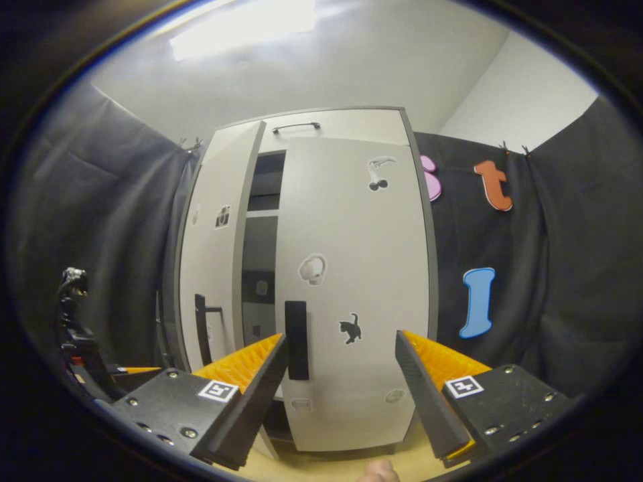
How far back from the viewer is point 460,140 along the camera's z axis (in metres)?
0.738

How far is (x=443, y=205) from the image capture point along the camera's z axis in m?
0.685

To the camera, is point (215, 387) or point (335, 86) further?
point (335, 86)

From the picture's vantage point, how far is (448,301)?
0.650 m

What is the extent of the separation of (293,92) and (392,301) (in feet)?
5.986

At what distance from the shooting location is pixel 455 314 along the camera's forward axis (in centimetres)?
64.3

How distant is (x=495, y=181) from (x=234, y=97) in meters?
1.903

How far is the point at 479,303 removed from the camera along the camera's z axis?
2.076 ft

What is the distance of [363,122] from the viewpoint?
0.426 meters

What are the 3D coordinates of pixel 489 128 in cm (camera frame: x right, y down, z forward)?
(117.0, -93.1, 98.3)

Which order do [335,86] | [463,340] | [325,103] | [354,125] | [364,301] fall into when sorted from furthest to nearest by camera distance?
[325,103]
[335,86]
[463,340]
[354,125]
[364,301]

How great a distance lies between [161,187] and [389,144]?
84.0 cm

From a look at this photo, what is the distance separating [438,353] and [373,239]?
24.9 cm

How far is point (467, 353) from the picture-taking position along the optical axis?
619 millimetres

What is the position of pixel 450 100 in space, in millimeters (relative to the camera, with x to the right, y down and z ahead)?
(1089, -1432, 1252)

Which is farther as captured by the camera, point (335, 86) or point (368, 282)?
point (335, 86)

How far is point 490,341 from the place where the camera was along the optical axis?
0.605 m

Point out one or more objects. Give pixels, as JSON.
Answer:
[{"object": "black stand", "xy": [70, 314]}]
